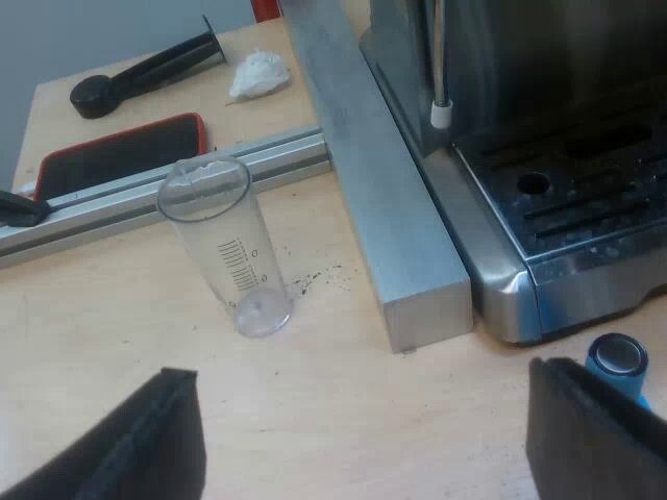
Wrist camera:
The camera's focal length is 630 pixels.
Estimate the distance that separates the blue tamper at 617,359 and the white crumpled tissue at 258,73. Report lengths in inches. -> 16.9
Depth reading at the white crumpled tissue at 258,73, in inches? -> 23.3
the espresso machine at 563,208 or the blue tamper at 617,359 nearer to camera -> blue tamper
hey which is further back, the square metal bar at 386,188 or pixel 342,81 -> pixel 342,81
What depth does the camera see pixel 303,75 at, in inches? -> 21.6
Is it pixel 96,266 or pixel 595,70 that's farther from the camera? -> pixel 96,266
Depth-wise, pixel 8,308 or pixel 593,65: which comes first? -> pixel 593,65
